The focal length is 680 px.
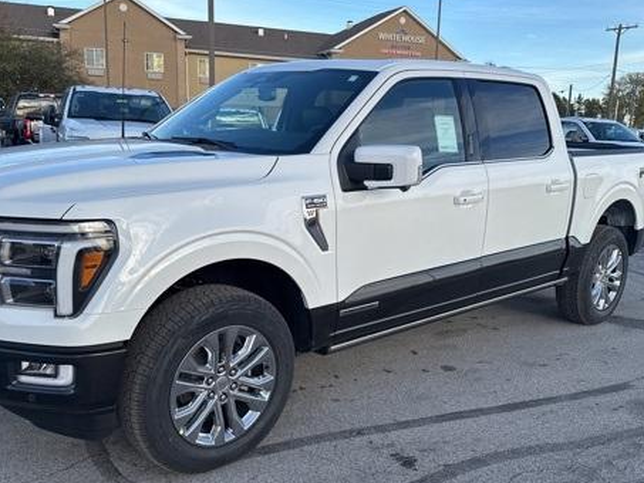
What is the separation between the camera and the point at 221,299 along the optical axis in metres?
3.06

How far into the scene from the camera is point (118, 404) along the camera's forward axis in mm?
2882

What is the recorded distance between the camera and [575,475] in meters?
3.26

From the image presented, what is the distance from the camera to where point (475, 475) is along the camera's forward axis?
3226 mm

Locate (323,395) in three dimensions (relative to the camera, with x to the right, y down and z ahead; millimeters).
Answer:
(9, 956, 4137)

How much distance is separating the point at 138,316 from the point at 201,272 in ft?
1.56

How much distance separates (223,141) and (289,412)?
161 centimetres

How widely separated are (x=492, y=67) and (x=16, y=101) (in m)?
19.4

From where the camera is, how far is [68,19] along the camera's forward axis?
49915 mm

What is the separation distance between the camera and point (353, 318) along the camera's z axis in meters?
3.72

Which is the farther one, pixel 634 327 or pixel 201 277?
pixel 634 327

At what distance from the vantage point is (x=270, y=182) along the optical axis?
3.25m

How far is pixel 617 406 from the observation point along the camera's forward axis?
412cm

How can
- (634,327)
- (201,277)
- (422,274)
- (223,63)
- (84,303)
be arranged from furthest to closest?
(223,63) → (634,327) → (422,274) → (201,277) → (84,303)

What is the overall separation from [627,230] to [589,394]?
7.85 feet

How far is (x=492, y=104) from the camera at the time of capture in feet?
15.3

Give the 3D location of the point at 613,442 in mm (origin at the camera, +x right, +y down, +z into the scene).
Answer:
(1596, 1101, 3629)

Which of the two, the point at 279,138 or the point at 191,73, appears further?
the point at 191,73

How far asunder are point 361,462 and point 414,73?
7.47 ft

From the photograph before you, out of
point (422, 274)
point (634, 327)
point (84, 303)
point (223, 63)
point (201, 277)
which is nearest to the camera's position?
point (84, 303)

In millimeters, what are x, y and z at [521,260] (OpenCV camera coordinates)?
(1426, 139, 4826)

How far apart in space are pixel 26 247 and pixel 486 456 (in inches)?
94.7
